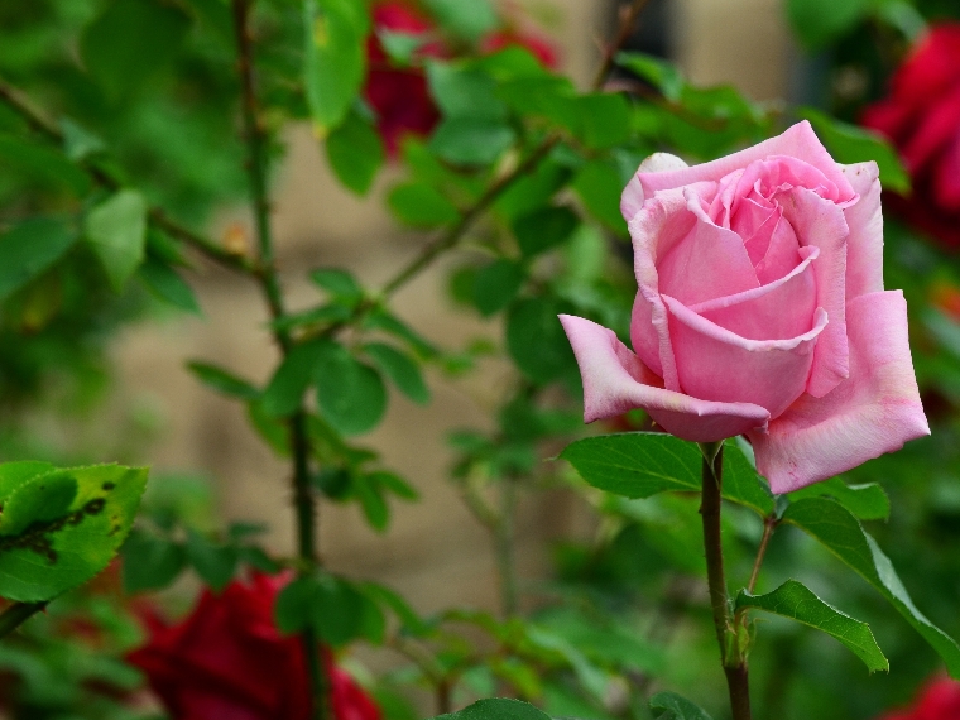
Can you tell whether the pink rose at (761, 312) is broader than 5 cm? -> yes
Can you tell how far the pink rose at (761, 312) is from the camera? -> 33.3 cm
